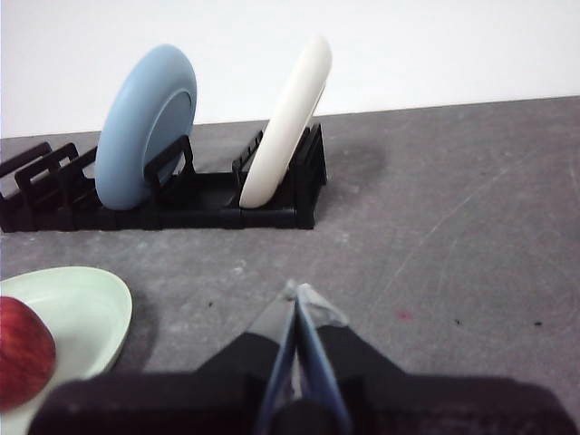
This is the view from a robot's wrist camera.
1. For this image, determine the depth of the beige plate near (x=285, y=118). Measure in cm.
The beige plate near (x=285, y=118) sits about 35.2 centimetres away.
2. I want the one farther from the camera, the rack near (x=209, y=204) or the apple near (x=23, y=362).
Farther: the rack
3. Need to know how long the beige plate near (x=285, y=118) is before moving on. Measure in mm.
About 175 millimetres, I think.
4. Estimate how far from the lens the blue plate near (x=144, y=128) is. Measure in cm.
40.2 centimetres.
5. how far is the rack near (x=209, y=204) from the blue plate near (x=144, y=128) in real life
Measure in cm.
Roughly 13.1 centimetres.
